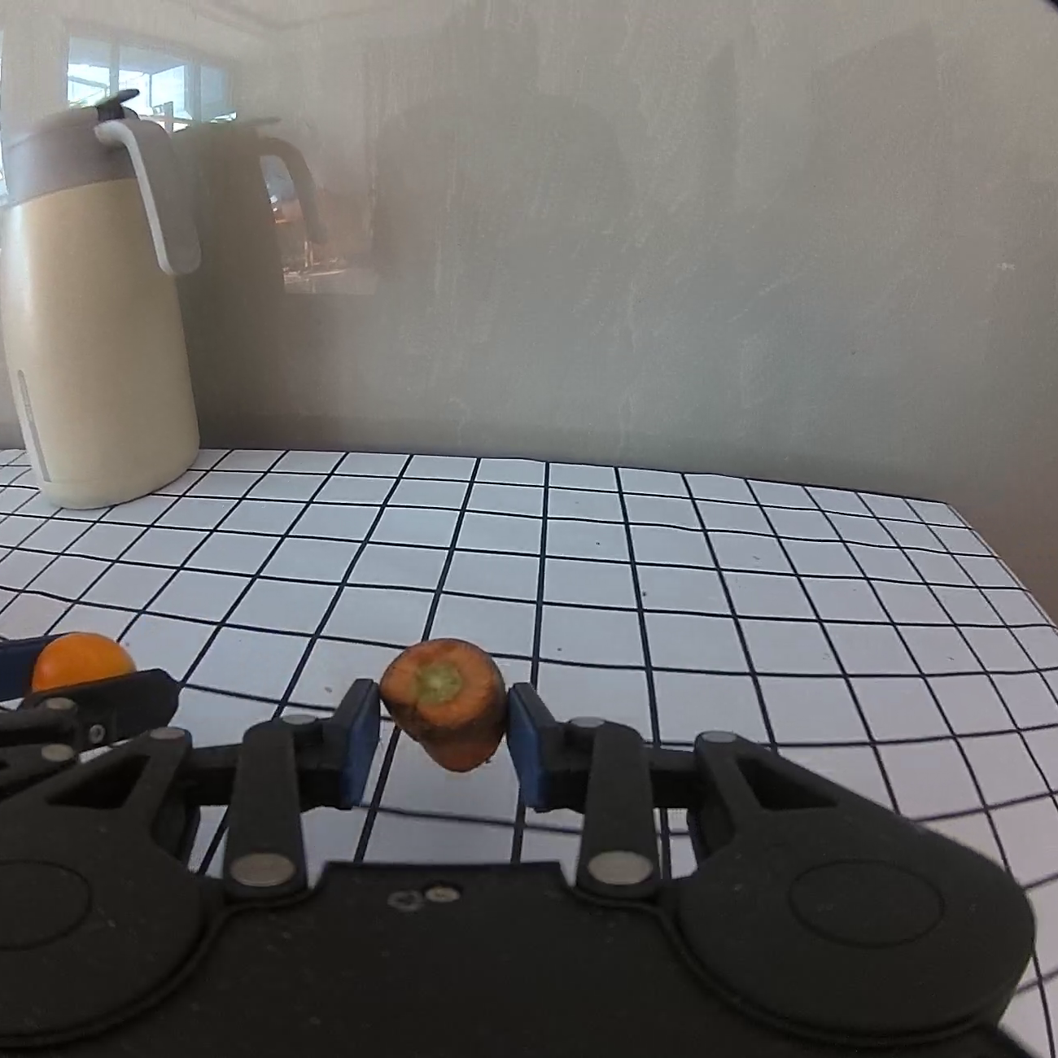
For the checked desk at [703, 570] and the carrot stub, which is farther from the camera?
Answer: checked desk
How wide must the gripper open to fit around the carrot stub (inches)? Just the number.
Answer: 1.3
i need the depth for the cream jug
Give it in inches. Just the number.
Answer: 12.4
